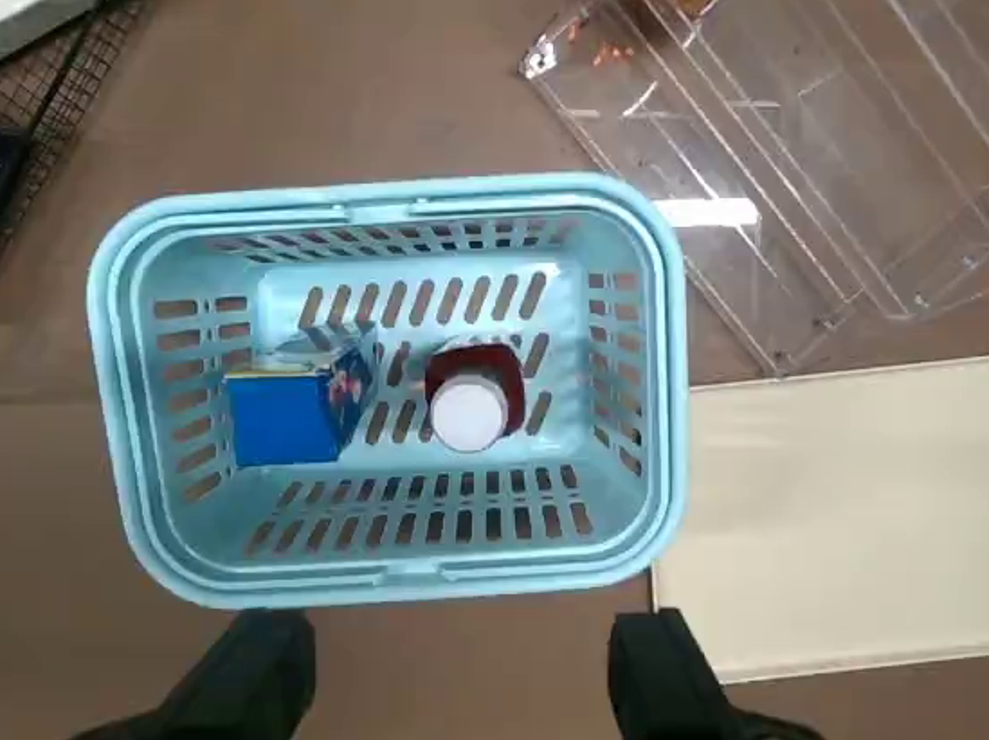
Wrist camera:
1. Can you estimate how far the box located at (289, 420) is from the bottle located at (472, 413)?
10.1 centimetres
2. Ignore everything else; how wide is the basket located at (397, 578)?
32.0 centimetres
